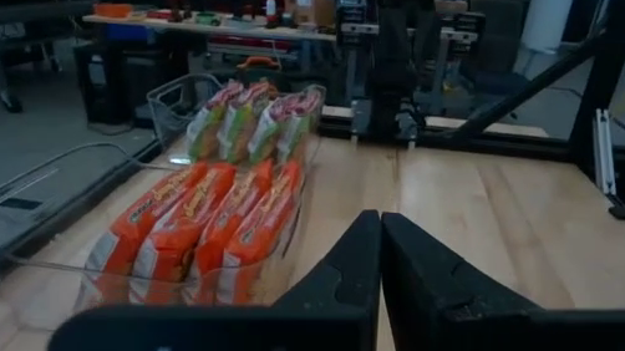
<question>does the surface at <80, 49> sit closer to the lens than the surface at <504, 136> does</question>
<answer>No</answer>
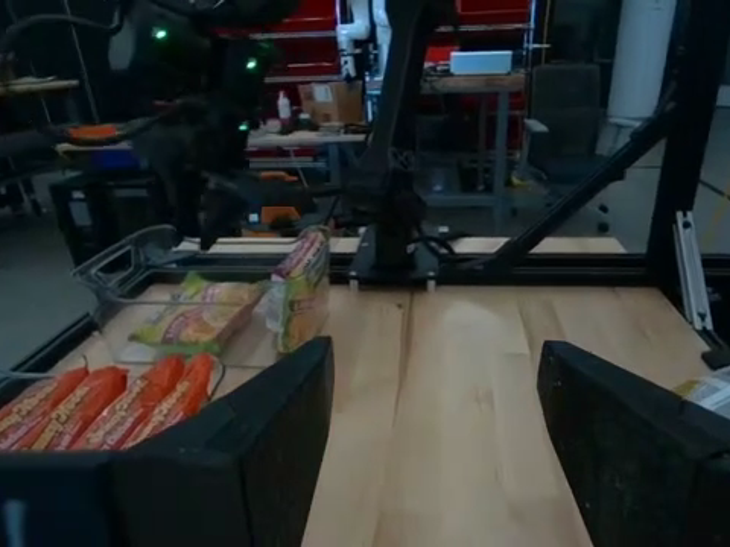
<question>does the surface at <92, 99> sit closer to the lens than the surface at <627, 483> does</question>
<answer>No</answer>
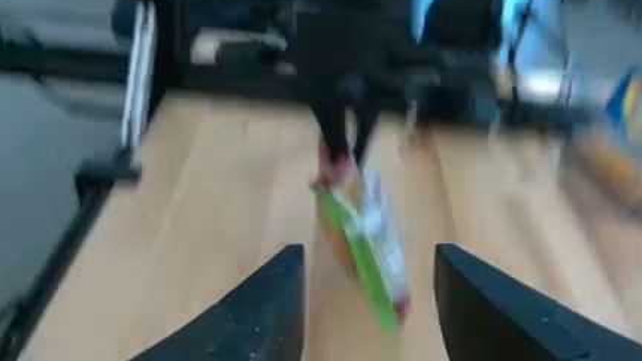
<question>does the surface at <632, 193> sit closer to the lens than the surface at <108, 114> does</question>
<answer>Yes</answer>
